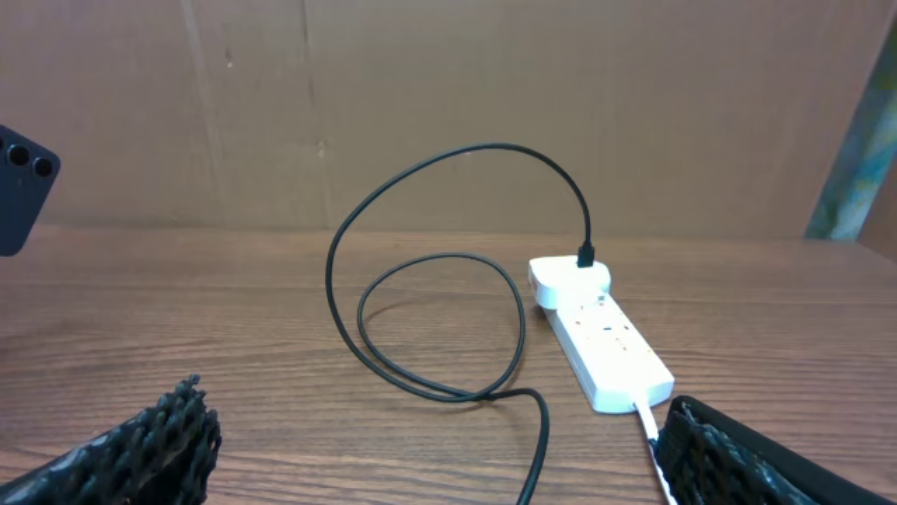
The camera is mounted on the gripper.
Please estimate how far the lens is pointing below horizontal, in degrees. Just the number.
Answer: 26
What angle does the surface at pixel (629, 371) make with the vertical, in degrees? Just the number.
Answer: 83
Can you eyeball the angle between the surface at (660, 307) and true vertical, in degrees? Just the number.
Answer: 90
